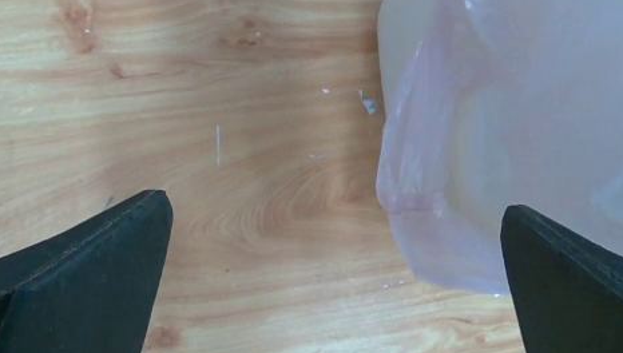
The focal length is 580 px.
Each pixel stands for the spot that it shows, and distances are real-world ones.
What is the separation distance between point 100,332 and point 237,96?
226mm

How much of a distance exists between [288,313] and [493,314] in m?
0.131

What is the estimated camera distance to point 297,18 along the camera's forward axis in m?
0.340

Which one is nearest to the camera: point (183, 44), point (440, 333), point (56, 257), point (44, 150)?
point (56, 257)

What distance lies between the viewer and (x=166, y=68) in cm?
31.7

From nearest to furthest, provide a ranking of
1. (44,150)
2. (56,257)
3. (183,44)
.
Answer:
(56,257) → (44,150) → (183,44)

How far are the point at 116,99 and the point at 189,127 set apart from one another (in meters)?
0.040

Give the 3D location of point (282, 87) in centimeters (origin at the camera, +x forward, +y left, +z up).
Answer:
(33.4, 1.7, 5.2)

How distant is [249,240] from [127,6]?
0.144 meters

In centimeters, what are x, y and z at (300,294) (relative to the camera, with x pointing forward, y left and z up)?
(32.7, 0.6, -6.5)

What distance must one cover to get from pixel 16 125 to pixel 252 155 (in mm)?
120

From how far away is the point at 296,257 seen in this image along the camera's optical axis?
328mm

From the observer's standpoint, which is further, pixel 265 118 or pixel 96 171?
pixel 265 118

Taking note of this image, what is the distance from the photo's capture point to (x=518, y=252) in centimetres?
13.6

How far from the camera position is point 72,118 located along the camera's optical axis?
0.990 feet

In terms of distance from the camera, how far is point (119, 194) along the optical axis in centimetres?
30.5

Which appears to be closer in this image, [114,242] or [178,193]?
[114,242]

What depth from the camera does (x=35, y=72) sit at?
29.9 cm

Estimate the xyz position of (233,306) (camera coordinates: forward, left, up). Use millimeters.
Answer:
(316, 42, -69)

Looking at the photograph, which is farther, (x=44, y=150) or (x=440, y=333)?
(x=440, y=333)

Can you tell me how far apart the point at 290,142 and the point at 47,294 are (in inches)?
9.66

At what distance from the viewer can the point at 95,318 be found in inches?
4.34

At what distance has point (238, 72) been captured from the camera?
328 mm
